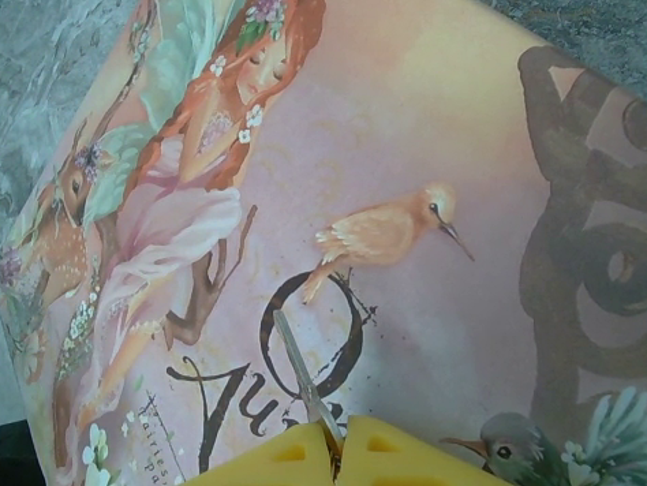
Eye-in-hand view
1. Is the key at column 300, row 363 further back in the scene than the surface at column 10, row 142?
No
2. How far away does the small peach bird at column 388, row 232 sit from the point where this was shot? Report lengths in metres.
Approx. 0.104 m
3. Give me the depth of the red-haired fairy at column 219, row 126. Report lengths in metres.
Approx. 0.139 m
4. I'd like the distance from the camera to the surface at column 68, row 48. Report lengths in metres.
Approx. 0.421 m
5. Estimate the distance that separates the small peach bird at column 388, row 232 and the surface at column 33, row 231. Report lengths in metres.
Approx. 0.154 m
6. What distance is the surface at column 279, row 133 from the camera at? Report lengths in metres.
Approx. 0.126 m
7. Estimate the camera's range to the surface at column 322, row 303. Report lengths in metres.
Approx. 0.110 m
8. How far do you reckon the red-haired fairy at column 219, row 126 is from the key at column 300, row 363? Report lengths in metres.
Approx. 0.066 m
